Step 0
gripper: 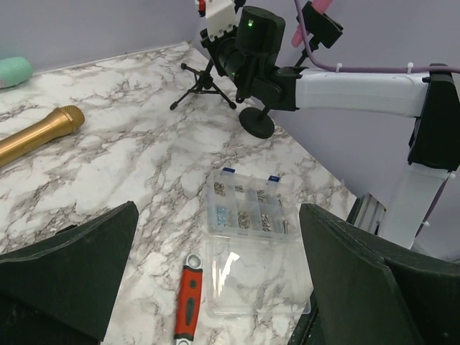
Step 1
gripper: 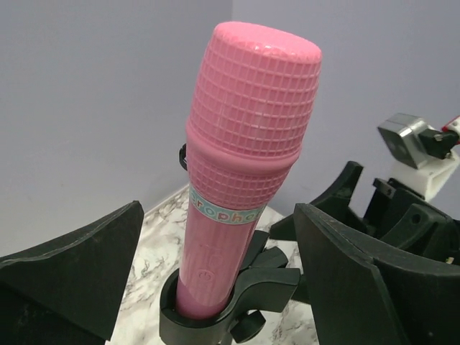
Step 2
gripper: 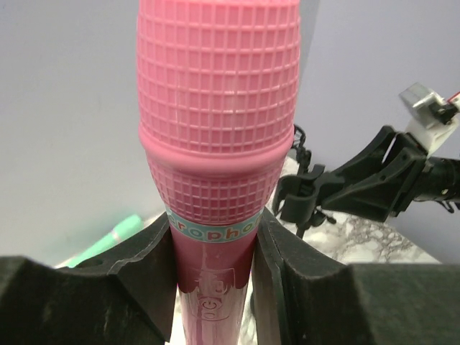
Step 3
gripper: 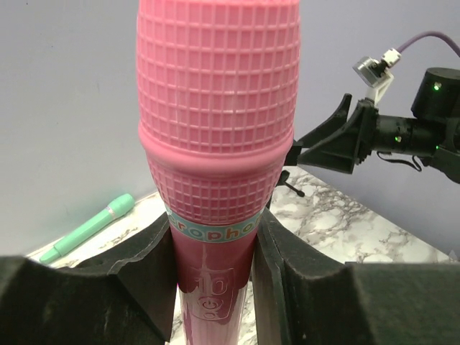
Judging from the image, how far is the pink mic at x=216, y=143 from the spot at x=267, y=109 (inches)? 0.6 in
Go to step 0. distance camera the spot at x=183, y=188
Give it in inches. 22.4 in
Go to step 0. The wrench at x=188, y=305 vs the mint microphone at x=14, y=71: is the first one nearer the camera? yep
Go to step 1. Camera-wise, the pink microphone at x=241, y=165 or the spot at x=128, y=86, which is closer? the pink microphone at x=241, y=165
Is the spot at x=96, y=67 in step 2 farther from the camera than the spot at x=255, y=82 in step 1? yep
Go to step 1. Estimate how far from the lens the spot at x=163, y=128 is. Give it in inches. 21.8 in
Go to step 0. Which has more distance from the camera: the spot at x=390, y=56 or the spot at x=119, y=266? the spot at x=390, y=56
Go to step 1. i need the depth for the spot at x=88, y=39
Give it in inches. 14.2 in
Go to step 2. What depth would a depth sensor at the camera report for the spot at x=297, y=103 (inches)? 33.1 in
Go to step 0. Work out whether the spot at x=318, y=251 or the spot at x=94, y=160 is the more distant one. the spot at x=94, y=160
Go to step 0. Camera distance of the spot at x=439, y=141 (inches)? 14.5 in
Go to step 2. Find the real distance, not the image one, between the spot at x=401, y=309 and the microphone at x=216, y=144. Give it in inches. 2.0 in
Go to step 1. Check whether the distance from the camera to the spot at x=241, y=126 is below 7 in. yep
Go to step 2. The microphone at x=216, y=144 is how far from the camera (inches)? 2.7 in
